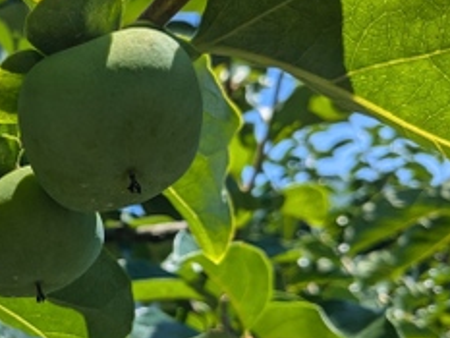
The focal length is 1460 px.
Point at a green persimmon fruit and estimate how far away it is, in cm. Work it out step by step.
Location: (112, 118)
Edges: (37, 176), (190, 58)
Apparent size = sqrt((190 - 37)^2 + (176 - 58)^2) = 193 px
Real size ≈ 5.2 cm
Depth = focal length * real size / apparent size = 1460 * 5.2 / 193 = 39.3 cm
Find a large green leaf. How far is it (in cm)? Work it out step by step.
Location: (209, 170)
Edges: (205, 253), (207, 58)
Apparent size = sqrt((207 - 205)^2 + (253 - 58)^2) = 195 px
Real size ≈ 6.9 cm
Depth = focal length * real size / apparent size = 1460 * 6.9 / 195 = 51.7 cm
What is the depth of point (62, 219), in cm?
42.3
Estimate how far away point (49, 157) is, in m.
0.394
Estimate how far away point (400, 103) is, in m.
0.440
